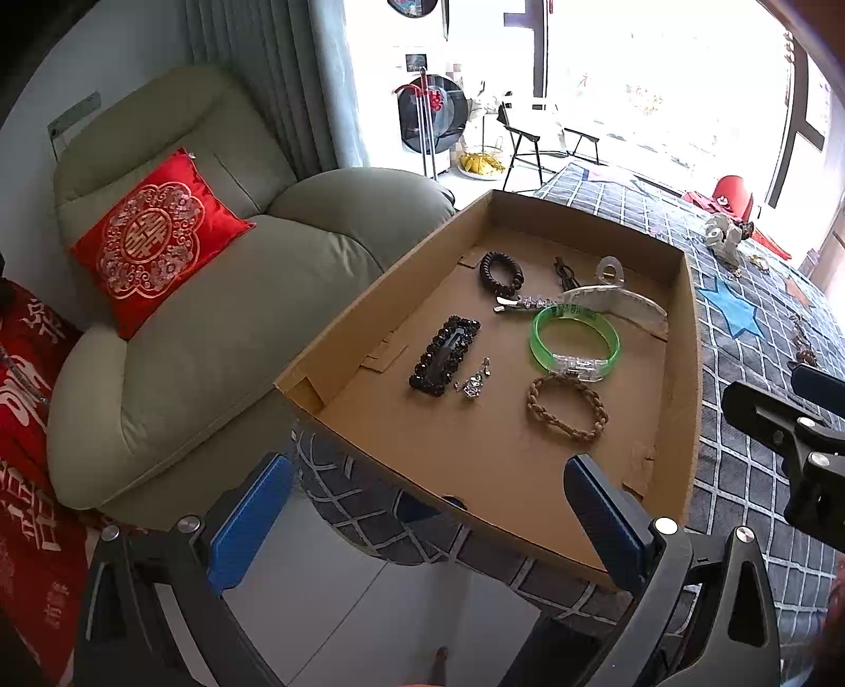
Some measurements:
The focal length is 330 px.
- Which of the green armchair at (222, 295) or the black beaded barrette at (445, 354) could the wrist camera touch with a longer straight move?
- The green armchair.
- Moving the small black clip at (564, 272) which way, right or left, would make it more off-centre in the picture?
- Right.
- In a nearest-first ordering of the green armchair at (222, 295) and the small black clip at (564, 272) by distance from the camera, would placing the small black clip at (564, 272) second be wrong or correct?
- Wrong.
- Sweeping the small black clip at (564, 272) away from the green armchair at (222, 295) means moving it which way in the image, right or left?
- Right.
